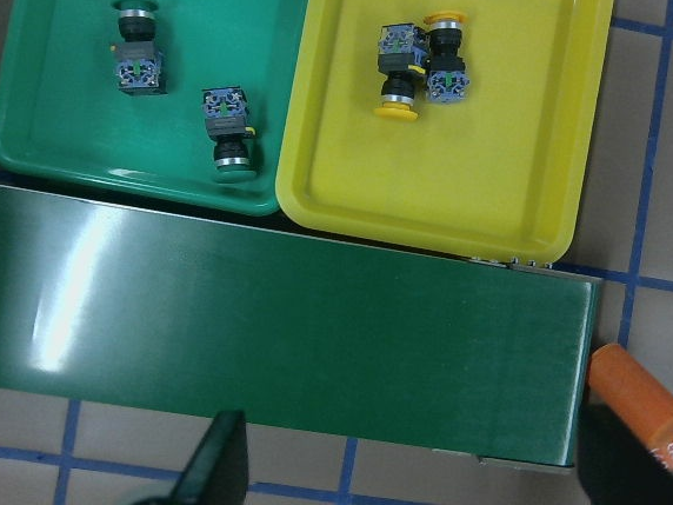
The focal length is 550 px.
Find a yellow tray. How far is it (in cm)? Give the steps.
Position in the image: (479, 178)
Endpoints: (299, 57), (594, 106)
Span in the image = √((594 − 299)² + (106 − 57)²) = 299 px
Actual span ≈ 25.9 cm
Depth = focal length × actual span / span in the image = 550 × 25.9 / 299 = 47.6 cm
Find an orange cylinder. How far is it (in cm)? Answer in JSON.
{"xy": [641, 401], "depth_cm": 44.6}
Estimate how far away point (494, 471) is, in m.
0.503
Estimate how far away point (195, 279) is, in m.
0.418
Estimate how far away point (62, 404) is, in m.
0.477
